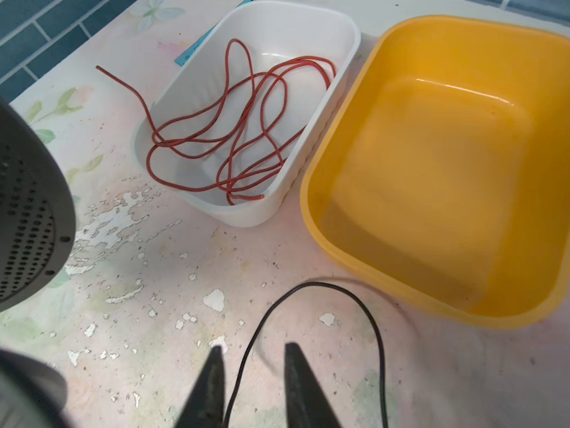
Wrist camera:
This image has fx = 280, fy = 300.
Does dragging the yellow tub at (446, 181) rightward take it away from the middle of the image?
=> yes
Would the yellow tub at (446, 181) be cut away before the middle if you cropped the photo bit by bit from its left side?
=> no
